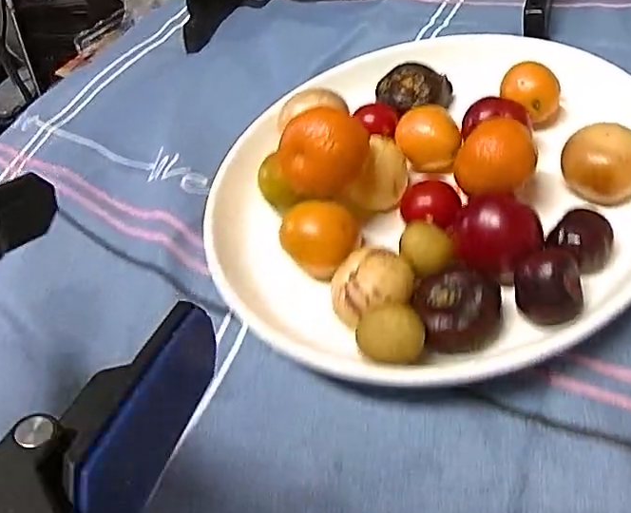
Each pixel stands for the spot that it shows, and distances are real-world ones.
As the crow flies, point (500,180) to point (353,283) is 87 millimetres.
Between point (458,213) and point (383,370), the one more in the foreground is point (383,370).
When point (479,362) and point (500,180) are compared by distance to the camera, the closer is point (479,362).
